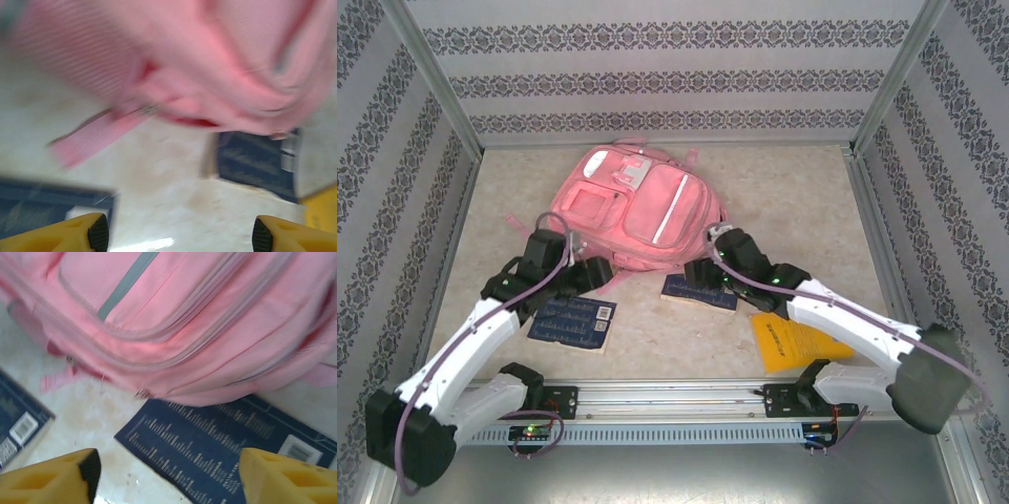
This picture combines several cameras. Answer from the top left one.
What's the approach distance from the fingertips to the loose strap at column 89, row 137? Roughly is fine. 12cm
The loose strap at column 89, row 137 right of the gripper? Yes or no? no
